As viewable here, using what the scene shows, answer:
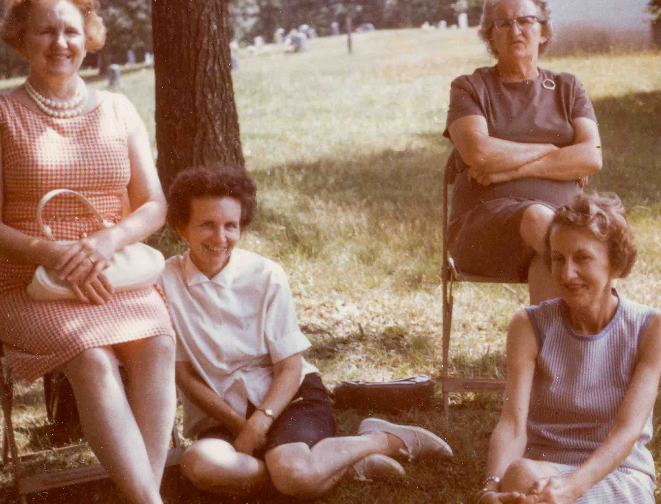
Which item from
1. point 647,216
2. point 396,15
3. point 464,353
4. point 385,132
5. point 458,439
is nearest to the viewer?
point 458,439

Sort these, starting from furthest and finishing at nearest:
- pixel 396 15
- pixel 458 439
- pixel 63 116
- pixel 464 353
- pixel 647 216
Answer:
1. pixel 396 15
2. pixel 647 216
3. pixel 464 353
4. pixel 458 439
5. pixel 63 116

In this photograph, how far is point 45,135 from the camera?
3254 millimetres

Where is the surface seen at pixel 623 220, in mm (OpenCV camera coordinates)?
(809, -86, 2726)

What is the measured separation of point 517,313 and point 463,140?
4.09ft

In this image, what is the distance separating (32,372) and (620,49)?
12.0 metres

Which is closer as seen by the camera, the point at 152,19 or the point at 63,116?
the point at 63,116

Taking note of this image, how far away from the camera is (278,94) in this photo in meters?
13.8

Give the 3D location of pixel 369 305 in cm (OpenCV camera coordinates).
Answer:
(22, 30, 560)

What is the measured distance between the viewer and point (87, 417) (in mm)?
2963

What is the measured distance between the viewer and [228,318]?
3.44m

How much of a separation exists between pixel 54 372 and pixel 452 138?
1.81 m

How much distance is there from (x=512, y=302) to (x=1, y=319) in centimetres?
308

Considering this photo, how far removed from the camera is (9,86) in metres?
20.3

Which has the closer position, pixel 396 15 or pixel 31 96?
pixel 31 96

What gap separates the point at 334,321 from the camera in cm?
540

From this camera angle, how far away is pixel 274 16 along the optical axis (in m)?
19.0

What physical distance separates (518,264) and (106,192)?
1584mm

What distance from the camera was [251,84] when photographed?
15271mm

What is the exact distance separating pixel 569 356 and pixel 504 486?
0.47 meters

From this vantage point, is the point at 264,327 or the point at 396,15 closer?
the point at 264,327

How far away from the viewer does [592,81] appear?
12.1 meters

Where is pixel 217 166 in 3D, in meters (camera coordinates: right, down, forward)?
(-0.38, -0.29, 3.41)
